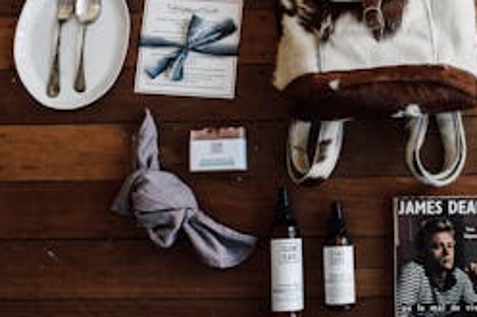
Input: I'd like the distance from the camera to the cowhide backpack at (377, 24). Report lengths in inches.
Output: 49.5
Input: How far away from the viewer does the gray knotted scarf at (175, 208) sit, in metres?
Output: 1.307
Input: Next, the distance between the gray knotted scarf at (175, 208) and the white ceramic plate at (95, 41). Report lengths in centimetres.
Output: 25.5
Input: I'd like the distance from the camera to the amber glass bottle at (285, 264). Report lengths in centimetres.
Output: 129.4
